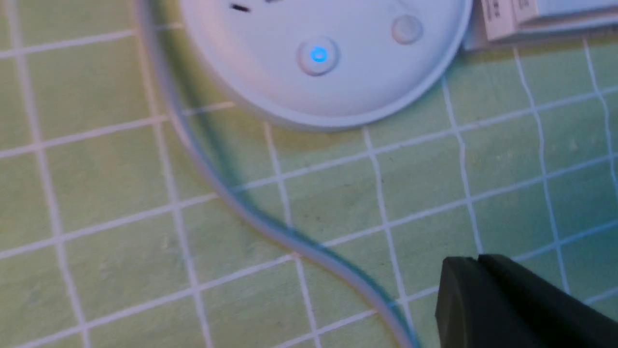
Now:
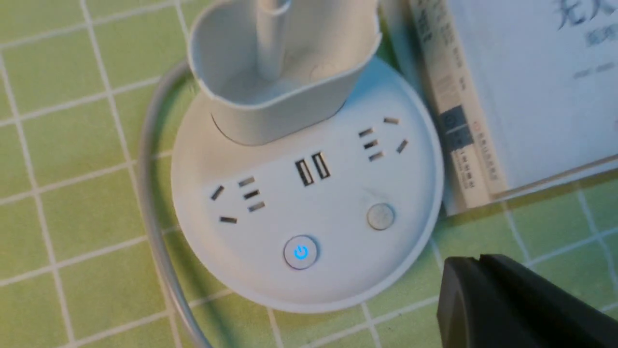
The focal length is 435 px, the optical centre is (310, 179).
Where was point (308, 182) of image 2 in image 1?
out of view
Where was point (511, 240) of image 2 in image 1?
[518, 86]
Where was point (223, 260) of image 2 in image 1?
[229, 54]
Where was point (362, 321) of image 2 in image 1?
[364, 150]
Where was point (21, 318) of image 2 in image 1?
out of view
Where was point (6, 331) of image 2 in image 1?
out of view
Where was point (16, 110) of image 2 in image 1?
out of view
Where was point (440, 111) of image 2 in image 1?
out of view
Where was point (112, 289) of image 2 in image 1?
[89, 86]
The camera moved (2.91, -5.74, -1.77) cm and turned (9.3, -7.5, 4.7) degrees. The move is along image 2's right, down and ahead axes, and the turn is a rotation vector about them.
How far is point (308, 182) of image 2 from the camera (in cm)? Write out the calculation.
In image 1: out of view, so can't triangulate
Depth by eye ≈ 21.1 cm
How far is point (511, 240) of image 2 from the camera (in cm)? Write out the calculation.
In image 1: (518, 86)
Lens distortion: small
With the camera's turn undone = (518, 86) rotated by (-9.3, 7.5, -4.7) degrees = (580, 134)
Parallax in y = 134 − 240 = -106 px
Pixels from centre = 134 − 179 = -45 px
Depth = (focal length × move down − pixels from centre × move ahead) / parallax = (435 × (-5.74) − (-45) × (-1.77)) / (-106) = (-2496.9 − 79.65) / (-106) = -2576.55 / (-106) = 24.3 cm
